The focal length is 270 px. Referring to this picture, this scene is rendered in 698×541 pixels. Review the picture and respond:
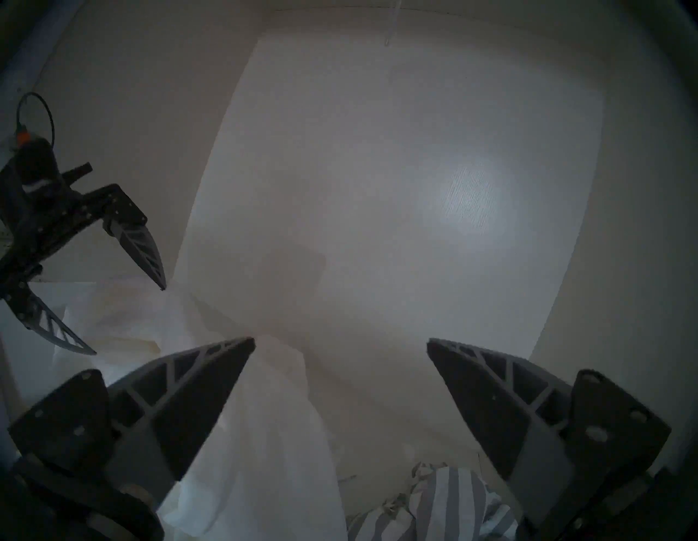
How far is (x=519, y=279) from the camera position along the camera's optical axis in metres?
0.481

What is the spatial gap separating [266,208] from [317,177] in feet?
0.519

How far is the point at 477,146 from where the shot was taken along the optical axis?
0.511 meters

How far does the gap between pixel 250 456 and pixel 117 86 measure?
0.763 m

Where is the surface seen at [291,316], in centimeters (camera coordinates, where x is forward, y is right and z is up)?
(64.6, -13.3, -12.2)

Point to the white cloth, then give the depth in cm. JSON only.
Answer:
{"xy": [257, 452], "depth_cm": 32.4}

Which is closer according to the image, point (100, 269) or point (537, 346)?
point (537, 346)

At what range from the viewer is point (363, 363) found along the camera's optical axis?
583 mm

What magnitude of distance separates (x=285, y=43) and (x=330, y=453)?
38.46 inches

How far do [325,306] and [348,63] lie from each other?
1.969 feet

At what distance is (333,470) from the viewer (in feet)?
1.120

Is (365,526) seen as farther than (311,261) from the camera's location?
No

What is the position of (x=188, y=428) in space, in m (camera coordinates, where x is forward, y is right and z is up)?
(0.065, -0.043, -0.044)

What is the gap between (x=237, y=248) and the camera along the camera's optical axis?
70.4 cm

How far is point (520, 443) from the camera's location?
0.059 metres

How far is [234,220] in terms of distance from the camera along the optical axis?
0.711m

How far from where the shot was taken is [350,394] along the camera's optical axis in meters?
0.557

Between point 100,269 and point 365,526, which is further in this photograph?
point 100,269
